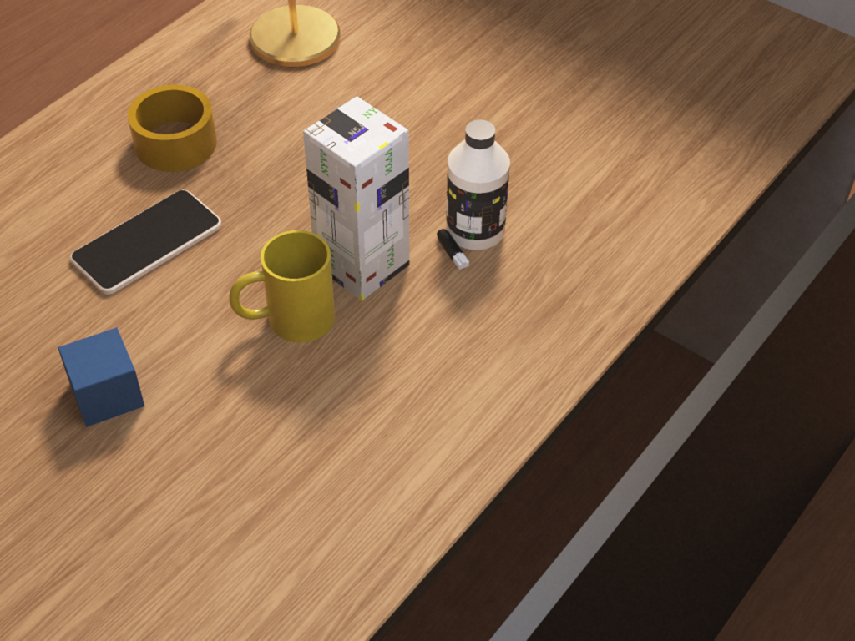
<question>please estimate depth for the cube at <101, 376>
Answer in metres.</question>
<answer>I'd estimate 1.21 metres.</answer>
<question>How far is the spot at <165, 200> from me, looking through this camera in metres?</question>
<answer>It's about 1.43 metres away.</answer>
<question>What distance separates the plug at <452, 249> from the cube at <101, 376> in metres?</question>
<answer>The distance is about 0.39 metres.</answer>
<question>What depth does the camera see the plug at <452, 249> at in metres?</question>
<answer>I'd estimate 1.37 metres.</answer>
<question>i need the depth for the spot at <184, 10>
Answer in metres.</question>
<answer>2.82 metres.</answer>
<question>Can you tell how far the mug at <292, 298> is from the camera in metres?</question>
<answer>Roughly 1.26 metres from the viewpoint.</answer>
